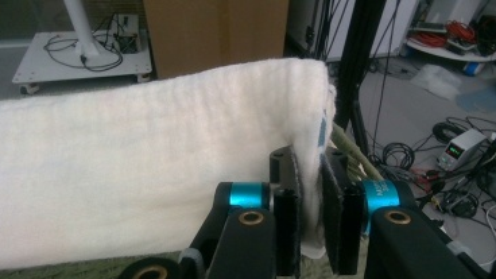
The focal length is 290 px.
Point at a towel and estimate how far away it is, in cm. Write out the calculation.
Pixel: (112, 158)
Edges: (159, 81), (165, 251)
Size in pixels = √((165 − 159)² + (251 − 81)²) = 170 px
Physical size ≈ 8.3 cm
Depth = focal length × physical size ÷ size in pixels = 290 × 8.3 ÷ 170 = 14.2 cm
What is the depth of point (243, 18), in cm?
155.5
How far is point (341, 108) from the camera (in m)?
1.32
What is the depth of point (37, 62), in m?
1.72
